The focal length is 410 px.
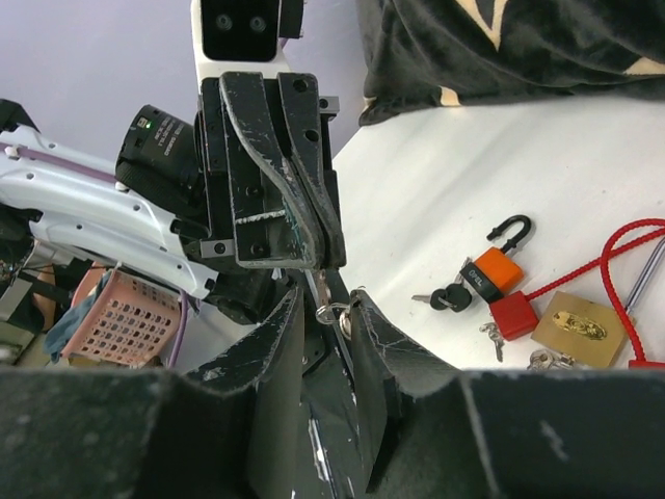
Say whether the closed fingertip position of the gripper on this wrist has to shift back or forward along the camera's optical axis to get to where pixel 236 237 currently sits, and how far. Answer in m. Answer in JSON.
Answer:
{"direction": "forward", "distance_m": 0.052}

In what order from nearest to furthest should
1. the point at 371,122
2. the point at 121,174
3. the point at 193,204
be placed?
the point at 121,174
the point at 193,204
the point at 371,122

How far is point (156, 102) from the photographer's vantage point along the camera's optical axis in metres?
0.662

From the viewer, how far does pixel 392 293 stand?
0.479 meters

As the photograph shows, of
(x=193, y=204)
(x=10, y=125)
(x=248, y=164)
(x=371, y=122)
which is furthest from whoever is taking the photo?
(x=371, y=122)

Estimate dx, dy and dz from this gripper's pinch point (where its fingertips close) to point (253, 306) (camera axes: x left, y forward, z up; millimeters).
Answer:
(93, 337, -49)

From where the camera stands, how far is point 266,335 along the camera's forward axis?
0.099 meters

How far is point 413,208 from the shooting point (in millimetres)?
523

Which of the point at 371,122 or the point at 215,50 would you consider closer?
the point at 215,50

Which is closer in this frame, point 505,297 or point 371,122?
point 505,297

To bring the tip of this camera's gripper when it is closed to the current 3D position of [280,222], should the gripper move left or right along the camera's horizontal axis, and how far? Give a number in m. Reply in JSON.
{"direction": "left", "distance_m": 0.022}

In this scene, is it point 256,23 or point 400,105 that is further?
point 400,105

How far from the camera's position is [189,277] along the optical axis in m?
0.461

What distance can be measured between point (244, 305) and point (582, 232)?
35.7 centimetres

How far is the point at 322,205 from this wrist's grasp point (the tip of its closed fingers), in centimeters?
3.5

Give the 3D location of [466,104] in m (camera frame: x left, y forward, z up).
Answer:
(-0.177, 0.534, 0.193)

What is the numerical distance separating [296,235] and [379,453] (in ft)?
0.330

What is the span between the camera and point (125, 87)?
2.094 ft

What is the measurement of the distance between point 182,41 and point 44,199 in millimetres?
387

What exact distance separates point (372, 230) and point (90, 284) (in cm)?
77.5

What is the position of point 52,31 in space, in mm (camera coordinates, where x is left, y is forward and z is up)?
(400, 575, 313)

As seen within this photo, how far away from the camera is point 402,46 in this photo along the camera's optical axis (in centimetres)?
49.4

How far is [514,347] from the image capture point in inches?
13.50

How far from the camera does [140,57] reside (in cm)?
62.1

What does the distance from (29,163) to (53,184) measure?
26 millimetres

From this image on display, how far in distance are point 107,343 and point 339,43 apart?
71.7 centimetres

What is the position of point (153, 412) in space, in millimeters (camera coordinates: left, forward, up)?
(14, 32, -13)
